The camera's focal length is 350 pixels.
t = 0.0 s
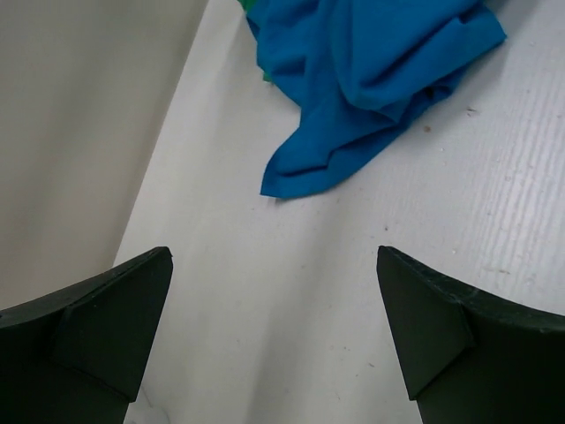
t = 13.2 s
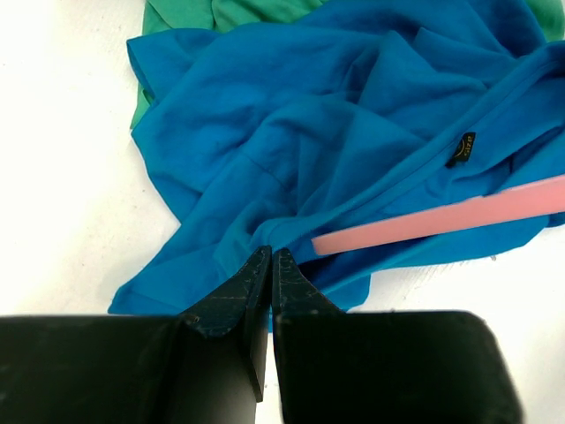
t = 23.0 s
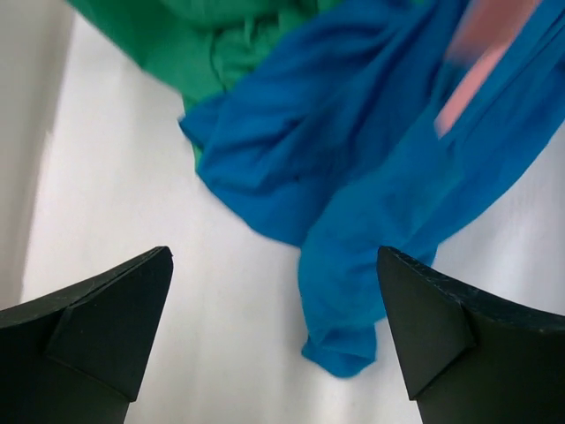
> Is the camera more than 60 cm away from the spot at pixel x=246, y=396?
No
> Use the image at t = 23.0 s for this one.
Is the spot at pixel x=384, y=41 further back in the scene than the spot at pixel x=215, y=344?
No
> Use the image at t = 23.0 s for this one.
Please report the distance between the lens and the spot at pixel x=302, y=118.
34.4 cm
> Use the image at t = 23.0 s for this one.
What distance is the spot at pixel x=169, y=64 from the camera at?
44.9 cm
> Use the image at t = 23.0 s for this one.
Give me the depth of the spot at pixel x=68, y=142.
51.4 cm
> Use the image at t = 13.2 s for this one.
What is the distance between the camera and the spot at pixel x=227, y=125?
24.7 cm
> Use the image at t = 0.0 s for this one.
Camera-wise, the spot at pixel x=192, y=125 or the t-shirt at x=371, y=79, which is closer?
The t-shirt at x=371, y=79
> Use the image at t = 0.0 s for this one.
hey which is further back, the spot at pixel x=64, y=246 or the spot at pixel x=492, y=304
The spot at pixel x=64, y=246
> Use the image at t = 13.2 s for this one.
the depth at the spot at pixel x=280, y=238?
19.2 cm
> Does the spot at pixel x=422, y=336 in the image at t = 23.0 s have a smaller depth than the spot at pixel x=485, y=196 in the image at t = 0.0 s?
Yes
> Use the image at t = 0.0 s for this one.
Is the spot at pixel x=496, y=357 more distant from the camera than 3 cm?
Yes
